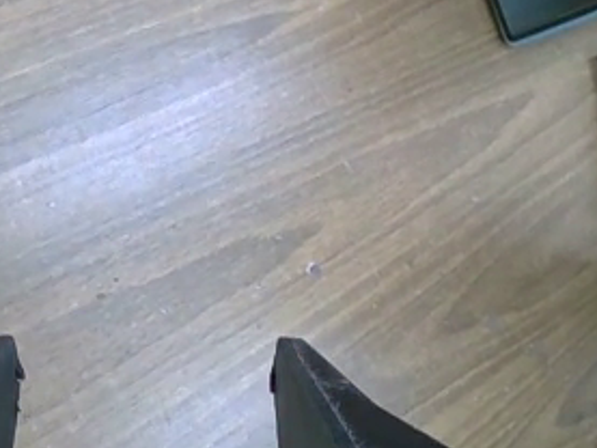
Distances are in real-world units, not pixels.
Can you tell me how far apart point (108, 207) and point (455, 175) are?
158 millimetres

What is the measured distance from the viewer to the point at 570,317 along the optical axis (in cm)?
40.2

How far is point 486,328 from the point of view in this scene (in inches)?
14.79

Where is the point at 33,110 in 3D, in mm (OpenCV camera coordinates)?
(-91, -39, 282)

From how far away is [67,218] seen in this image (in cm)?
28.4

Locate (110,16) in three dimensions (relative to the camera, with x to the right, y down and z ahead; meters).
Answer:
(-0.068, -0.075, 0.301)

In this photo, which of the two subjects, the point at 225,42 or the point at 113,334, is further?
the point at 225,42

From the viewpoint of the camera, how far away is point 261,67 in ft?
1.087

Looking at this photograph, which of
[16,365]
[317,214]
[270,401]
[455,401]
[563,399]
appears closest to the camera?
[16,365]

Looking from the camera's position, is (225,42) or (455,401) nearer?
(225,42)

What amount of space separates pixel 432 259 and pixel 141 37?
15.2cm

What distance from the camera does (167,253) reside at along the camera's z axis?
0.989 ft

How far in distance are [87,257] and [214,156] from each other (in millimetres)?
63

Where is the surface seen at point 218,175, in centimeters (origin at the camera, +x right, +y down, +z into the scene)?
(-3.0, -1.8, 31.6)

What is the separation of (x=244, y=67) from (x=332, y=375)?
0.221m

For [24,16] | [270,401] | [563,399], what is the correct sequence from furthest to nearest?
[563,399] > [270,401] > [24,16]

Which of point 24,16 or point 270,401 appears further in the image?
point 270,401

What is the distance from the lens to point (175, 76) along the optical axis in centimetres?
31.2

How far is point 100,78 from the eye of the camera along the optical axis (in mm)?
296

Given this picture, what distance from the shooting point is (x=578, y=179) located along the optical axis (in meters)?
0.415

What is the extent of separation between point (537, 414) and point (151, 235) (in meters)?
0.196

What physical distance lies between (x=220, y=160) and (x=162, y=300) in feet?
0.190

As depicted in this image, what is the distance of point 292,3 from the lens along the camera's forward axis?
1.122 feet
